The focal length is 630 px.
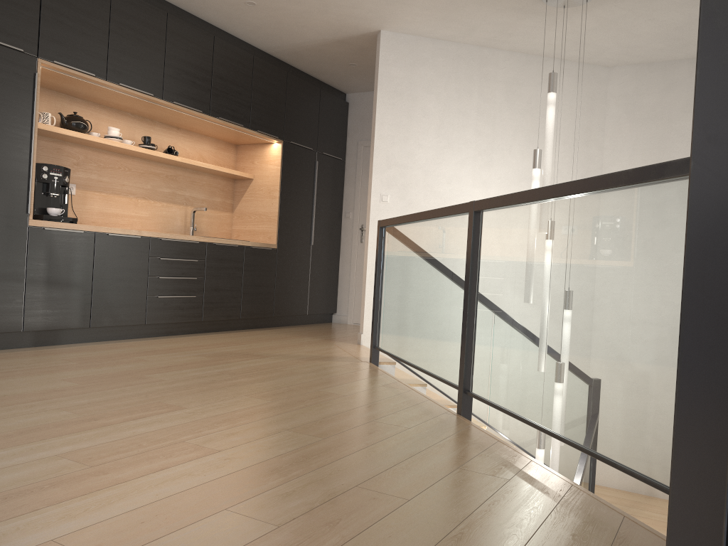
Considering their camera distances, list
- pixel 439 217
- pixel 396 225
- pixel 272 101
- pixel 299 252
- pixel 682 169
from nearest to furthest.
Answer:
pixel 682 169
pixel 439 217
pixel 396 225
pixel 272 101
pixel 299 252

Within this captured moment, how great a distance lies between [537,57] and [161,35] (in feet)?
10.8

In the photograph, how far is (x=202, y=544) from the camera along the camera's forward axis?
1454mm

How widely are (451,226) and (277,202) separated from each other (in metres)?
3.43

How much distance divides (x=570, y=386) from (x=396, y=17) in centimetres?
386

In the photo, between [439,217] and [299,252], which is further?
[299,252]

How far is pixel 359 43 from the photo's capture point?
5741 millimetres

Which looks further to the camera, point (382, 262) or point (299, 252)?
point (299, 252)

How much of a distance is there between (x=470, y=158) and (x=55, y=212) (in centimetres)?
338

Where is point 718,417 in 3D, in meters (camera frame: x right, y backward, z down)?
(0.29, -0.52, 0.12)

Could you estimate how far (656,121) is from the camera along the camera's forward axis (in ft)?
18.9

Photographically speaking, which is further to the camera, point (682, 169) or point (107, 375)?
point (107, 375)

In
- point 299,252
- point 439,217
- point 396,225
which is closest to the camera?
point 439,217

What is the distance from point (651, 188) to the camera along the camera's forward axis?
182 cm

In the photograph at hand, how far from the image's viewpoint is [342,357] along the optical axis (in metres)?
4.61

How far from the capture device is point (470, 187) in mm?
5632

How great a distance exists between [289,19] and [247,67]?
76cm

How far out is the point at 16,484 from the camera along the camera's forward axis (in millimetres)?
1753

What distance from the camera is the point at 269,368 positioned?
393 cm

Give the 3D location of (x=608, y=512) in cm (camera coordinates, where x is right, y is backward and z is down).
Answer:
(70, -180, 69)

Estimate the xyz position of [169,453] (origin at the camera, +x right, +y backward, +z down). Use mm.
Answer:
(-649, -2106, 604)

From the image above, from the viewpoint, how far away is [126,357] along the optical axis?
401cm

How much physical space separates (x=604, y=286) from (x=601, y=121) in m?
4.48
